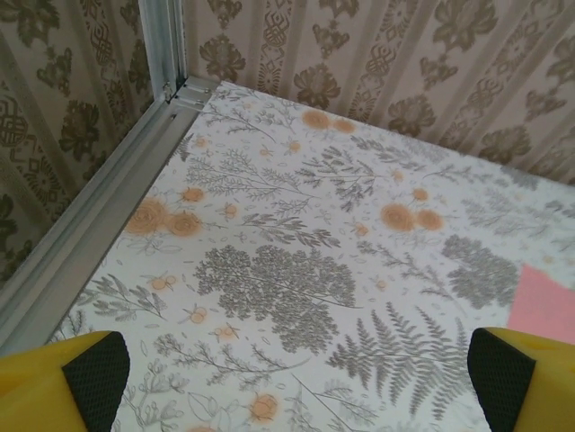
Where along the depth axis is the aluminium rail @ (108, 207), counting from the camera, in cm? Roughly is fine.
Somewhere near 36 centimetres.
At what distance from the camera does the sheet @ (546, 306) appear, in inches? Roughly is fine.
It's roughly 15 inches from the lens.
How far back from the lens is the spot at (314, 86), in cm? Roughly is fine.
Estimated at 50 centimetres.
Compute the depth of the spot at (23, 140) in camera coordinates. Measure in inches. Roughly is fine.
Approximately 12 inches.
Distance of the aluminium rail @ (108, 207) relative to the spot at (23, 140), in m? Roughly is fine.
Close to 0.09 metres.
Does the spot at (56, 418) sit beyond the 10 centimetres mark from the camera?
no
